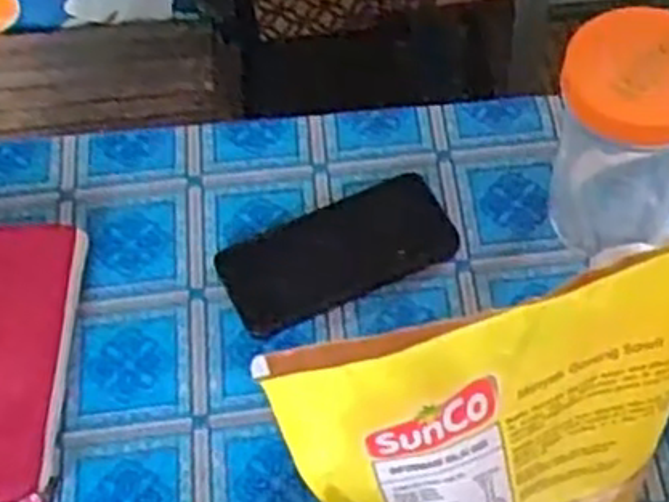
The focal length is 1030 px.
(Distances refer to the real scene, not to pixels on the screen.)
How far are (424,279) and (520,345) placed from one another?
1.002 ft

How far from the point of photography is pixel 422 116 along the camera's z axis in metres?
0.801

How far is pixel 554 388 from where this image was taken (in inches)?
17.27

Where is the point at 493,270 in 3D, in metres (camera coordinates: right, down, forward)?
(0.113, 0.014, 0.726)

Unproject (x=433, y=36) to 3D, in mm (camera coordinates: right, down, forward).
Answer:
(118, -252, 1227)

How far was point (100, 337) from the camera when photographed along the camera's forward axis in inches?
27.88

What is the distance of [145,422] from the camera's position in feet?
2.202

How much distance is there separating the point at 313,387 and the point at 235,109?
893 millimetres

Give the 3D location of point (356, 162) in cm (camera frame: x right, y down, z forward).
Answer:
(1.7, -6.5, 77.8)

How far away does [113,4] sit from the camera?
1.226m

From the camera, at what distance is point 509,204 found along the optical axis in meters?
0.748

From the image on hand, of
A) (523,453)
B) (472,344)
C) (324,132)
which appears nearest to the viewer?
(472,344)

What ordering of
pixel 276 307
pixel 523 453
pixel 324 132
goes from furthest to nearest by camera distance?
pixel 324 132, pixel 276 307, pixel 523 453

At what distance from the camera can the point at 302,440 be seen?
426 millimetres

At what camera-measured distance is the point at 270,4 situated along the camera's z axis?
113.1cm

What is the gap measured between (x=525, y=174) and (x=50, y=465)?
0.386 m

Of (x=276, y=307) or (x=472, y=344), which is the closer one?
(x=472, y=344)

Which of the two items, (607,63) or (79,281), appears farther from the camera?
(79,281)

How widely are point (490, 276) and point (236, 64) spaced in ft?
2.062

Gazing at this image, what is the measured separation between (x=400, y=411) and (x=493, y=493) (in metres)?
0.083

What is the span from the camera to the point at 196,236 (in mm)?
749

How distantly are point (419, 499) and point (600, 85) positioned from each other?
290 millimetres

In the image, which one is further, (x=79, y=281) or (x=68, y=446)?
(x=79, y=281)
